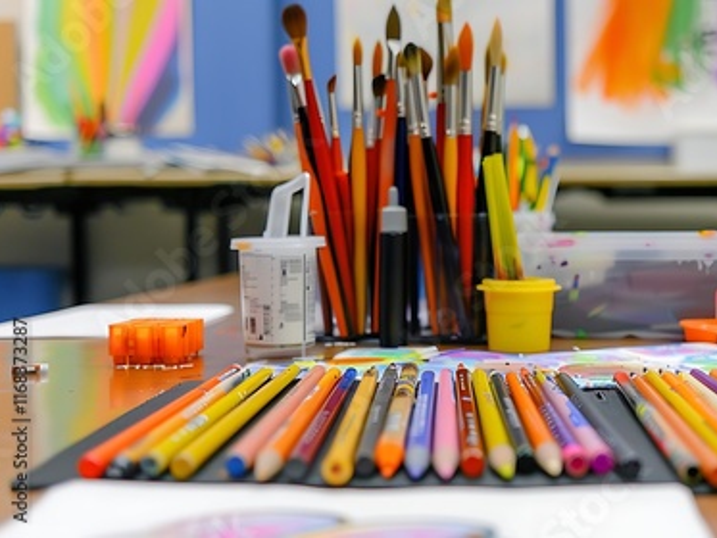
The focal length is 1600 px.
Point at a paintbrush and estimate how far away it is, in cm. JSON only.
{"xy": [387, 137], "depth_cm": 108.4}
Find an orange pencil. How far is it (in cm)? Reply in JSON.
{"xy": [143, 427], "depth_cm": 65.5}
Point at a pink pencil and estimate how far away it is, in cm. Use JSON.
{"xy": [270, 425], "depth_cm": 65.0}
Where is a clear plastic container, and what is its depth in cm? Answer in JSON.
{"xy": [646, 277], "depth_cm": 110.1}
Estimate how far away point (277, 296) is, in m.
0.977
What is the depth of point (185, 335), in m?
0.939
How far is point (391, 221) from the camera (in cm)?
105.0
